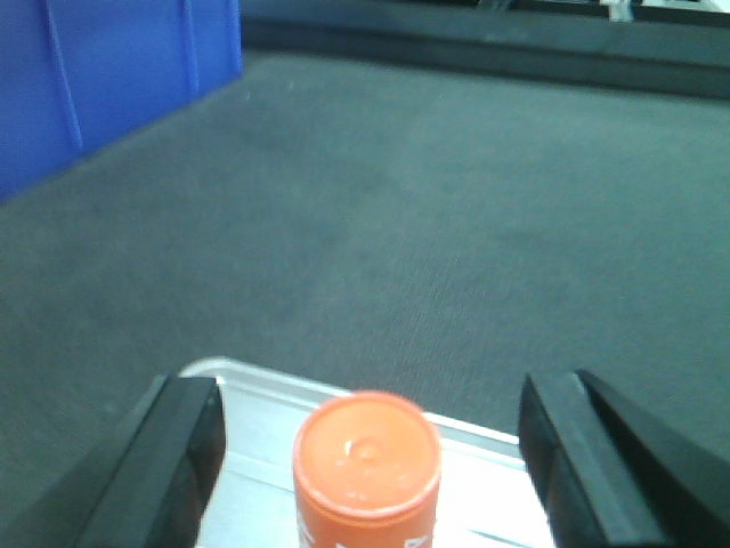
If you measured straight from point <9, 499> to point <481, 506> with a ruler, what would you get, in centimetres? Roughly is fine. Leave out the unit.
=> 20
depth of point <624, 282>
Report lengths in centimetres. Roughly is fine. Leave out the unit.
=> 38
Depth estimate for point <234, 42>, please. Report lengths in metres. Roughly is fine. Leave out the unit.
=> 0.71
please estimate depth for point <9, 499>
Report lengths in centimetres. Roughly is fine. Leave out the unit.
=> 23
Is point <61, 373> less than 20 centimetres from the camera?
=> No.
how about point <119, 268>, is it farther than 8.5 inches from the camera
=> Yes.
